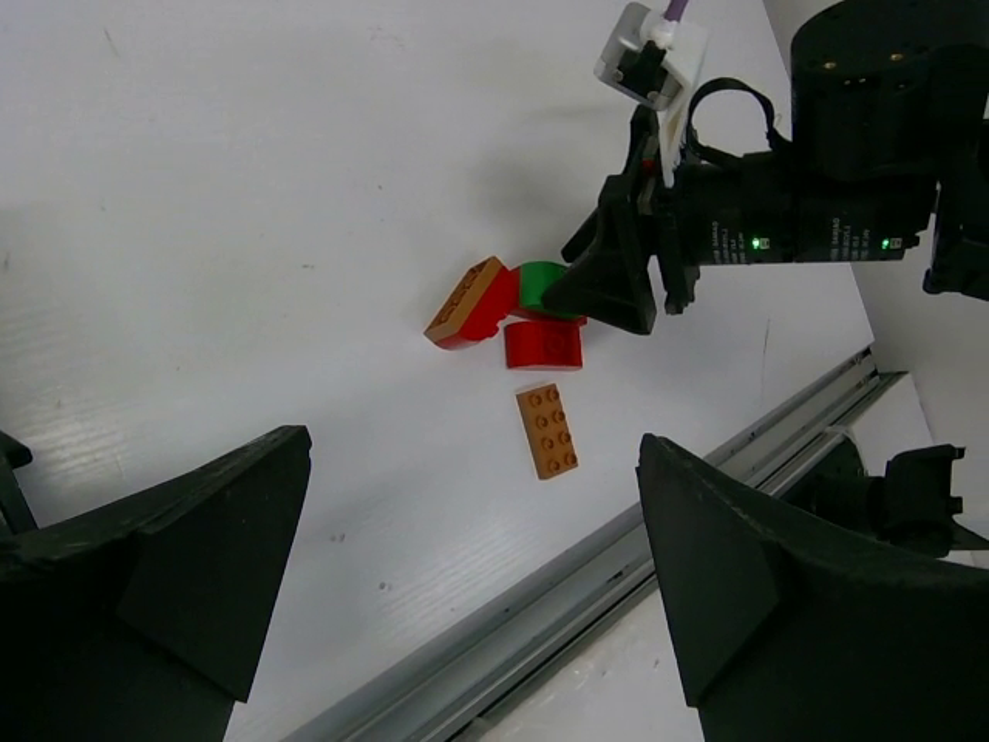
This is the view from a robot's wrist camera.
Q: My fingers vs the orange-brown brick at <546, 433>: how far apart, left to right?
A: Right 4.1 centimetres.
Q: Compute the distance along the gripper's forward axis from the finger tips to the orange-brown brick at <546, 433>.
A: 16.2 centimetres.
